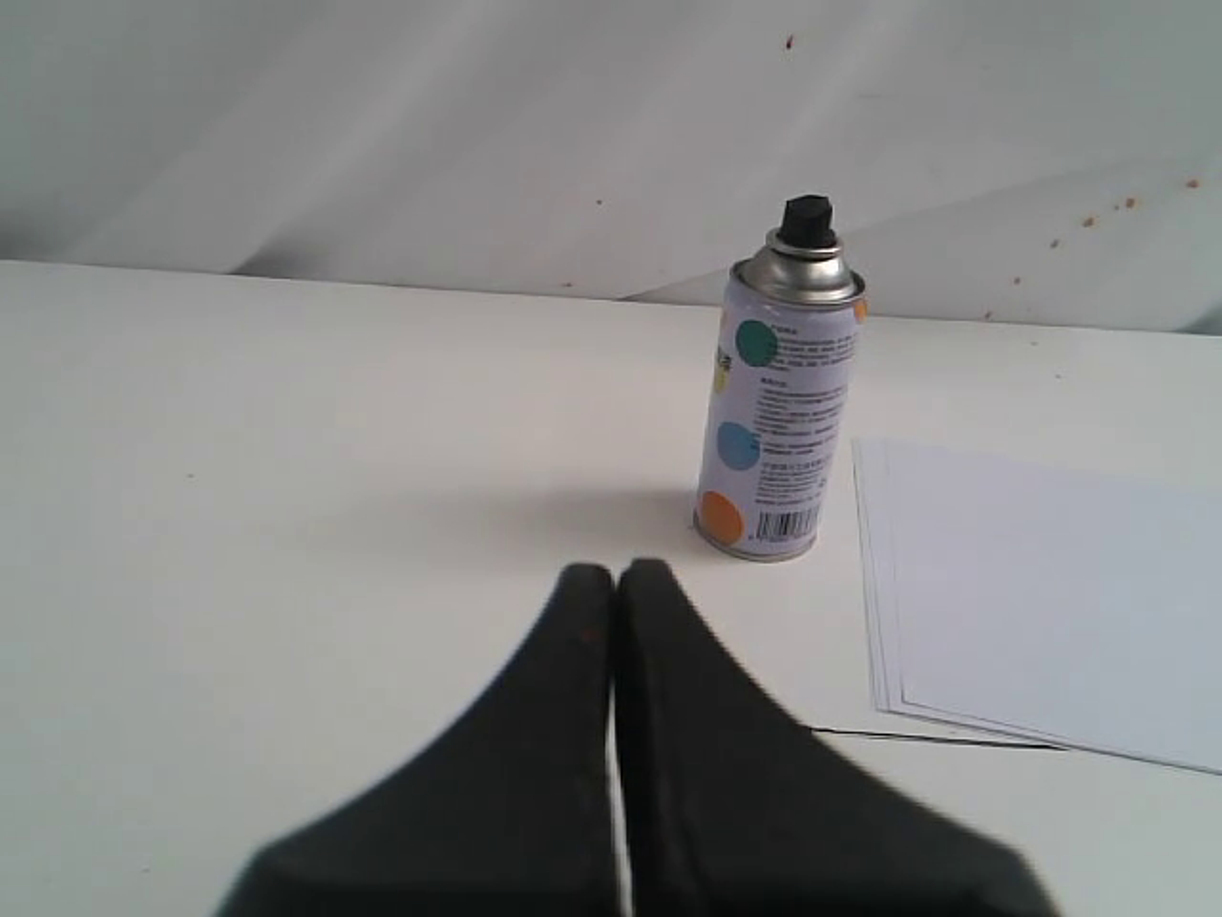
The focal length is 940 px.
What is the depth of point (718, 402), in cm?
41.9
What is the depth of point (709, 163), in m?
0.64
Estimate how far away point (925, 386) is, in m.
0.60
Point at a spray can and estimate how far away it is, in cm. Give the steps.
Position in the image: (779, 421)
Edges: (758, 561), (810, 196)
Apparent span = sqrt((810 - 758)**2 + (561 - 196)**2) = 369 px
True span ~ 16.6 cm
Depth = focal length * true span / apparent span = 940 * 16.6 / 369 = 42.3 cm
